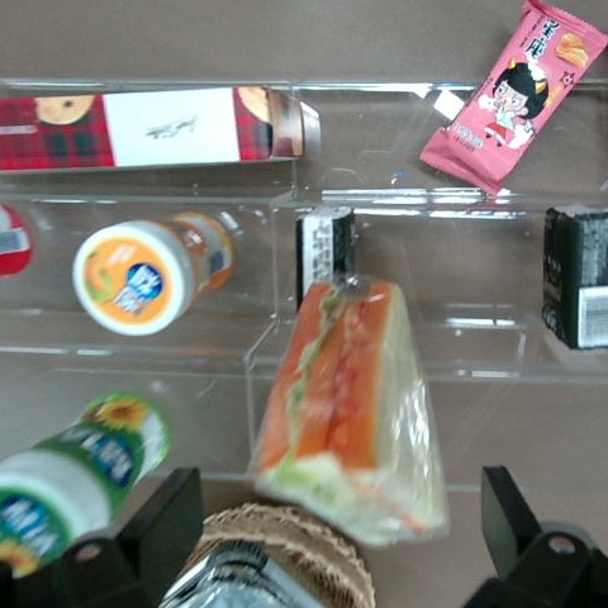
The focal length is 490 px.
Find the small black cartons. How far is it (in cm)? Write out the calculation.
Position in the image: (583, 278)
Endpoints: (579, 350), (584, 209)
Size in pixels = √((584 - 579)² + (350 - 209)²) = 141 px
True size ≈ 7.5 cm
Distance from the camera = focal length × true size / size in pixels = 490 × 7.5 / 141 = 26.1 cm
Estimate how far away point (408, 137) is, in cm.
37.2
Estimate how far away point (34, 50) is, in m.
0.37
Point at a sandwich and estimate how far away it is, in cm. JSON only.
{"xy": [347, 411], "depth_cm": 17.4}
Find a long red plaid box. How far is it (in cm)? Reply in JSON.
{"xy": [132, 127], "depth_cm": 27.4}
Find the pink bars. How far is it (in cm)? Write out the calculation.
Position in the image: (513, 100)
Endpoints: (487, 79), (546, 120)
Size in pixels = √((546 - 487)² + (120 - 79)²) = 72 px
True size ≈ 4.5 cm
Distance from the camera = focal length × true size / size in pixels = 490 × 4.5 / 72 = 30.6 cm
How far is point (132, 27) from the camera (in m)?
0.36
